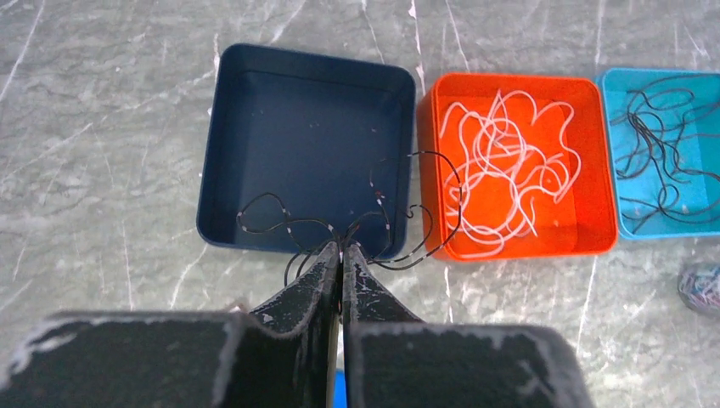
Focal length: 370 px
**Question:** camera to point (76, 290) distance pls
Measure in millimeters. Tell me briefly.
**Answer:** It's roughly 337 mm from the lens.

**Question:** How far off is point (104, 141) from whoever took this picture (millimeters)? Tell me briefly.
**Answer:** Somewhere near 357 mm.

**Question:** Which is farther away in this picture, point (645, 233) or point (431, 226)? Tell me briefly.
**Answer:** Point (645, 233) is more distant.

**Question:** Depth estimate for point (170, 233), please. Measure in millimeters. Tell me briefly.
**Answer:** About 356 mm from the camera.

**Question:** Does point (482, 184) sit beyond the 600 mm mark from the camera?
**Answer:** no

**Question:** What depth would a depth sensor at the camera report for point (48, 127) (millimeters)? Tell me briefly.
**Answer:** It's roughly 351 mm from the lens.

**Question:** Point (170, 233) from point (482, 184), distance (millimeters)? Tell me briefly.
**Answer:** It's about 329 mm.

